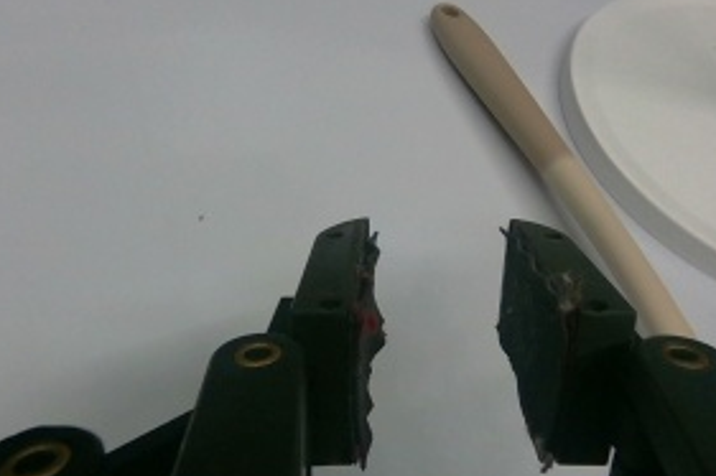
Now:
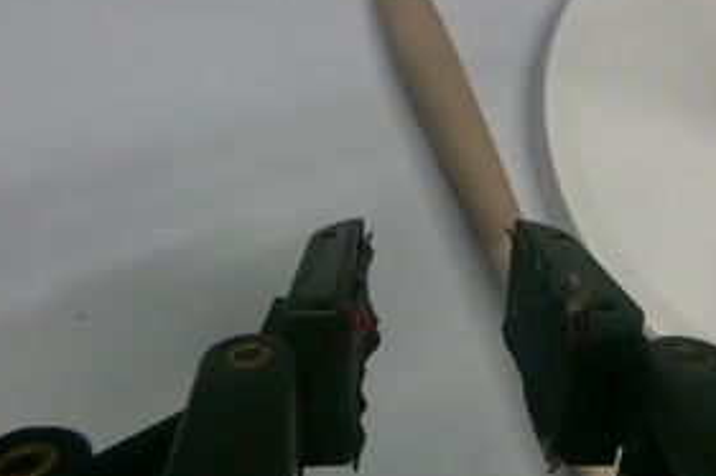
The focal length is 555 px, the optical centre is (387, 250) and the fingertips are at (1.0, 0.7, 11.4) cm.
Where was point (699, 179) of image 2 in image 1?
[708, 140]
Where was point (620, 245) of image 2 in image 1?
[657, 183]
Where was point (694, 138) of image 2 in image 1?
[697, 113]
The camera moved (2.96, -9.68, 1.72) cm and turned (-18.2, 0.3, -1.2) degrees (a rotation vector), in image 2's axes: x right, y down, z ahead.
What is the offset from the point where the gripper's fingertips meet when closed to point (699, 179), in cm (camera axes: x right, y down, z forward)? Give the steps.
In image 1: (708, 140)
Lens distortion: small
With the camera's turn undone = (708, 140) rotated by (18.2, -0.3, 1.2) degrees = (748, -54)
Shift in y = -54 − 179 = -233 px
Pixels from centre = -54 − 250 = -304 px
Depth = (focal length × move down − pixels from centre × move ahead) / shift = (555 × (-9.68) − (-304) × 1.72) / (-233) = (-5372.4 − (-522.88)) / (-233) = -4849.52 / (-233) = 20.8 cm
Right of the camera = (x − centre x) × depth / focal length = (699 − 387) × 20.8 / 555 = 11.7 cm
Down from the camera = (y − centre y) × depth / focal length = (179 − 250) × 20.8 / 555 = -2.7 cm
From the fingertips = (right, down, depth) − fingertips = (11.7, -2.7, 20.8) − (1.0, 0.7, 11.4) = (10.7, -3.4, 9.4) cm
Between the fingers? no
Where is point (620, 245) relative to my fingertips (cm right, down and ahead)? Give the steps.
In image 1: (657, 183)
Lens distortion: small
With the camera's turn undone = (657, 183) rotated by (18.2, -0.3, 1.2) degrees = (682, -3)
Shift in y = -3 − 245 = -248 px
Pixels from centre = -3 − 250 = -253 px
Depth = (focal length × move down − pixels from centre × move ahead) / shift = (555 × (-9.68) − (-253) × 1.72) / (-248) = (-5372.4 − (-435.16)) / (-248) = -4937.24 / (-248) = 19.9 cm
Right of the camera = (x − centre x) × depth / focal length = (620 − 387) × 19.9 / 555 = 8.4 cm
Down from the camera = (y − centre y) × depth / focal length = (245 − 250) × 19.9 / 555 = -0.2 cm
From the fingertips = (right, down, depth) − fingertips = (8.4, -0.2, 19.9) − (1.0, 0.7, 11.4) = (7.4, -0.9, 8.5) cm
Between the fingers? no
